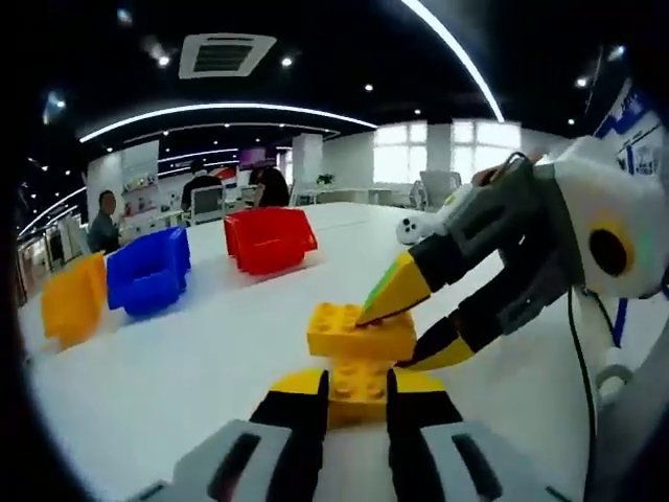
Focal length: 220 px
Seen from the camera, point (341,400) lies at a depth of 10 cm.
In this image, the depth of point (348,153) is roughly 553 cm.
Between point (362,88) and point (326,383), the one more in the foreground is point (326,383).
